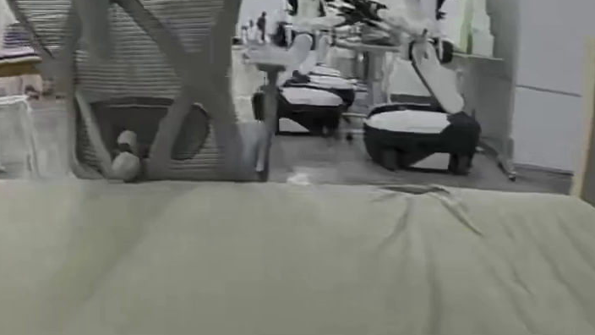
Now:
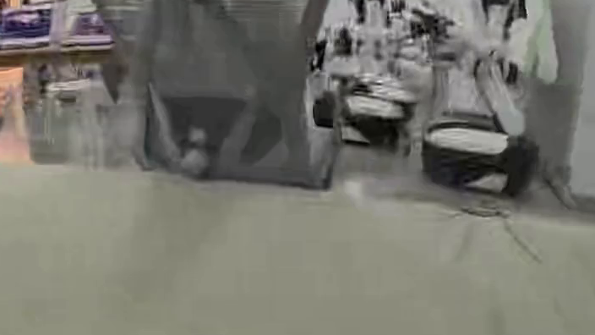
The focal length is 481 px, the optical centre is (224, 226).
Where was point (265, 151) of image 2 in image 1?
[196, 149]
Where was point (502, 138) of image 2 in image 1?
[442, 117]
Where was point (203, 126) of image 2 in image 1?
[132, 128]
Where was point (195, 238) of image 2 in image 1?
[130, 241]
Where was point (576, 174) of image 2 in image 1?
[518, 146]
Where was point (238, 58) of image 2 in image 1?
[162, 58]
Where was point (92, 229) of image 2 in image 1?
[27, 242]
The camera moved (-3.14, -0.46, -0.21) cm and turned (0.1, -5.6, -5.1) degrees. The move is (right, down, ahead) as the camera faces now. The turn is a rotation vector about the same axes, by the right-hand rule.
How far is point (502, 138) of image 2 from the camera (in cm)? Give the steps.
Same point in image 1: (442, 117)
Lens distortion: too large to triangulate
Depth by eye ≈ 253.3 cm
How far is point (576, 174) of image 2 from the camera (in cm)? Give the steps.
Same point in image 1: (518, 146)
Lens distortion: too large to triangulate
Depth by eye ≈ 247.3 cm
